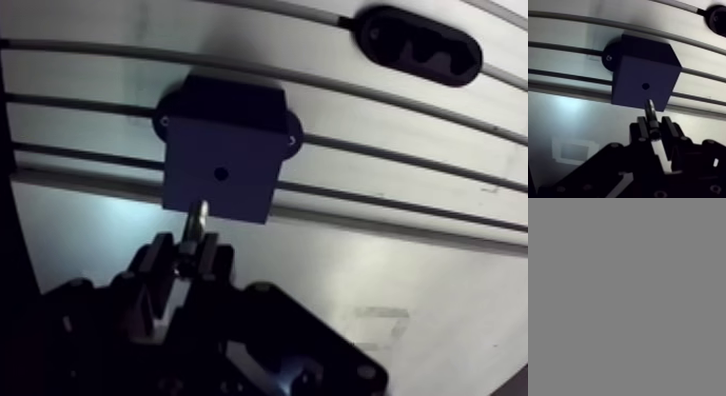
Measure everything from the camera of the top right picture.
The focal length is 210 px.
The span of the blue block at pixel x=645, y=70 from edge to edge is 77 millimeters.
The camera sees the blue block at pixel x=645, y=70 at a depth of 247 millimeters.
